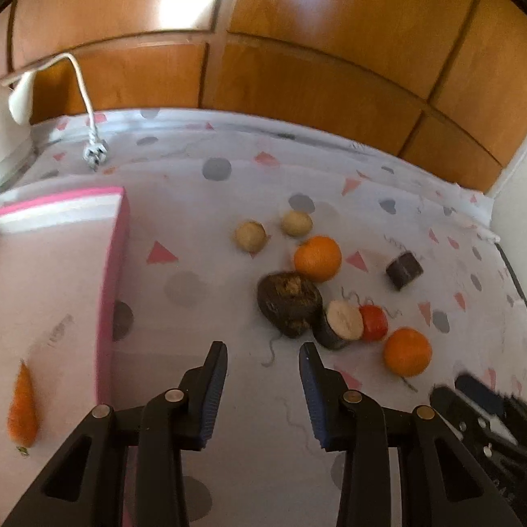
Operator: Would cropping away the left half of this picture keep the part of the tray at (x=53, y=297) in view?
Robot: no
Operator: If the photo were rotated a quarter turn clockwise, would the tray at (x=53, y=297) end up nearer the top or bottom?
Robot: top
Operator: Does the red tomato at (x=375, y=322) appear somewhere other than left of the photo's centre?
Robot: yes
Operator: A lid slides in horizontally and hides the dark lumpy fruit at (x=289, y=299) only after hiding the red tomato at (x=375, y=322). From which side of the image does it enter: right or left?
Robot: right
